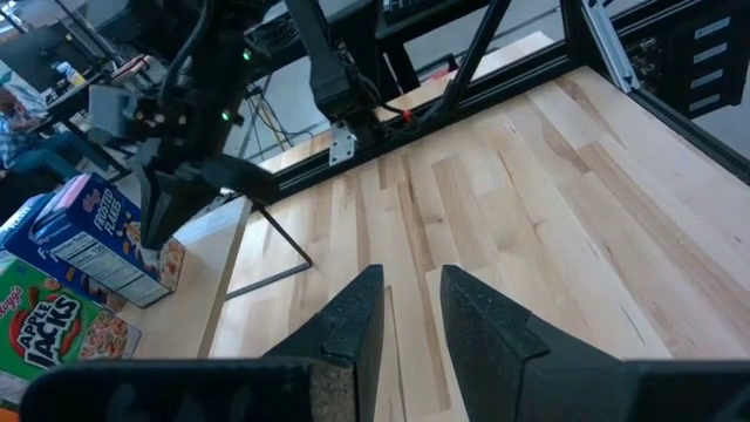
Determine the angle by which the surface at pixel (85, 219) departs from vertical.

5°.

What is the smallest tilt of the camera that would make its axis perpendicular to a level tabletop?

52°.

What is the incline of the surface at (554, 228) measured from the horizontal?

0°.

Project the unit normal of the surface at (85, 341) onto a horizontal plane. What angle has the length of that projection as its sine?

90°.

